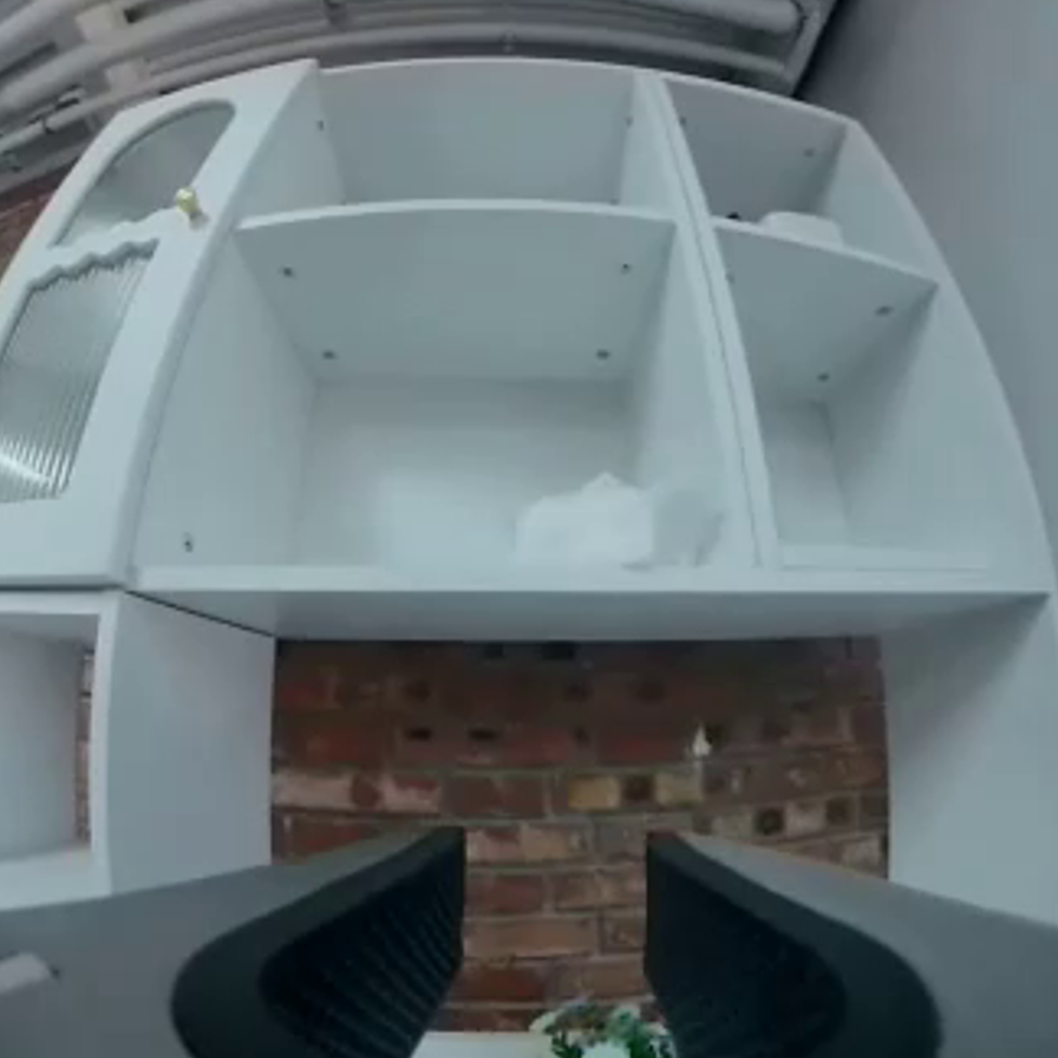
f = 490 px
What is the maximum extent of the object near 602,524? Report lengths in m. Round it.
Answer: 0.13 m
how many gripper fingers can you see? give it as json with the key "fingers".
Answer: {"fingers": 2}
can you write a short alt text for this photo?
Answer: a gripper reaches toward a white cabinet with mostly empty shelves against a brick wall.
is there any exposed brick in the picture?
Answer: yes, there's a brick wall visible beneath the cabinet.
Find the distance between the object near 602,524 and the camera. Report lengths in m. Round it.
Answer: 0.29 m
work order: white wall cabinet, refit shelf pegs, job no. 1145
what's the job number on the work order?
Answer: job no. 1145
